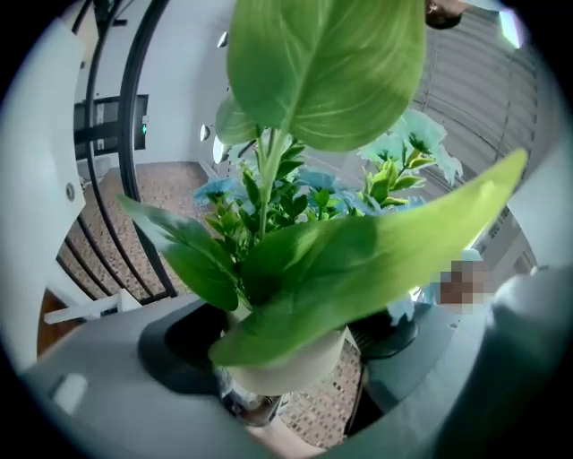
Depth to the point at (338, 173), please. Give it in cm. Answer in JSON. -> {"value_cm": 141}
